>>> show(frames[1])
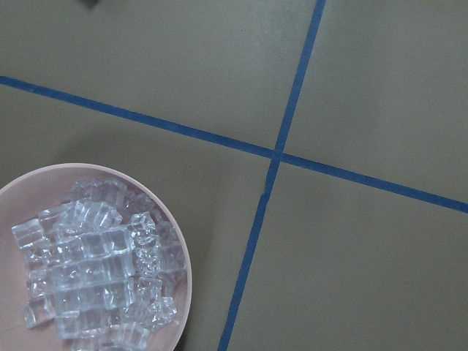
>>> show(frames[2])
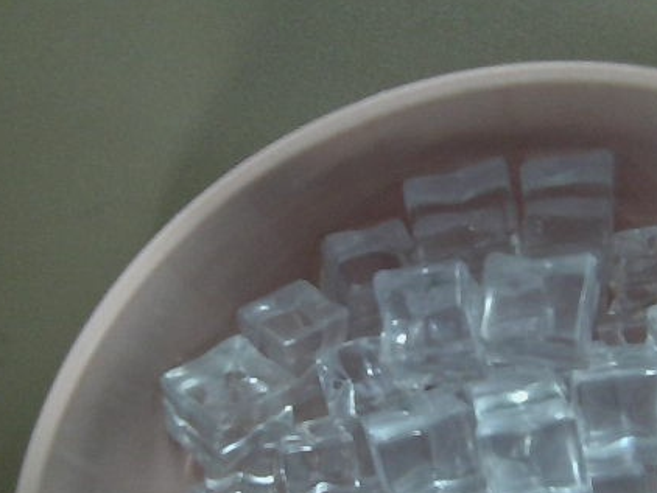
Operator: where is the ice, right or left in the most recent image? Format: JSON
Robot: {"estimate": "right"}
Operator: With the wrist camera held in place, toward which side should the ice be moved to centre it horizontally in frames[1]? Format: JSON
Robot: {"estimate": "right"}
